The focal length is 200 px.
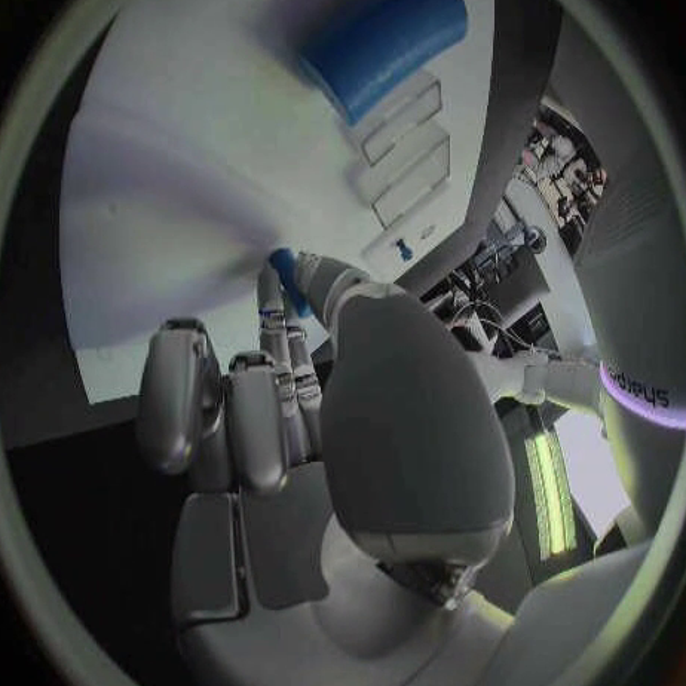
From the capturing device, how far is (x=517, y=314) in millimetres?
1131

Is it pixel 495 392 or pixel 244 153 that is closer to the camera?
pixel 244 153

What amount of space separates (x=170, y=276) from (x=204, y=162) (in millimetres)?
62

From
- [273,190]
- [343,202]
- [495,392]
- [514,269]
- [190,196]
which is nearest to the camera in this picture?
[190,196]

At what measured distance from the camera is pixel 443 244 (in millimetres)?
340

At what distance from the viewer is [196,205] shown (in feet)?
0.242

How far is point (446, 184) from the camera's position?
0.169 m

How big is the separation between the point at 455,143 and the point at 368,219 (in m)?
0.098

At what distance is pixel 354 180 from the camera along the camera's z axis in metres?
0.121

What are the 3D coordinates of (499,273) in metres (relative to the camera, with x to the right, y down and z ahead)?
(1.154, -0.405, 1.178)

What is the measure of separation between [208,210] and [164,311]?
0.072 metres

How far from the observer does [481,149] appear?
145 mm

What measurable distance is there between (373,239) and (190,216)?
167mm

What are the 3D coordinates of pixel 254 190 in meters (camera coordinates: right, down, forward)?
(-0.047, -0.065, 0.089)

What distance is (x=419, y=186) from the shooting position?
5.10 inches

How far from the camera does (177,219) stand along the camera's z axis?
2.80 inches

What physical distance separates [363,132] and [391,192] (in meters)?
0.039

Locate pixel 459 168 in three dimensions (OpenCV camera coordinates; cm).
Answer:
(12.1, -14.5, 15.7)

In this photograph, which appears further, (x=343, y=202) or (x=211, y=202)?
(x=343, y=202)

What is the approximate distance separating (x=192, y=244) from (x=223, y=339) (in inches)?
4.33

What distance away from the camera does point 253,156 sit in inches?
2.91

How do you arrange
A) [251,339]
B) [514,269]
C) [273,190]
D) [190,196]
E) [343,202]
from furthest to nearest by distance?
[514,269] → [251,339] → [343,202] → [273,190] → [190,196]

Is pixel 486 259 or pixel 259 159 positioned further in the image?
pixel 486 259
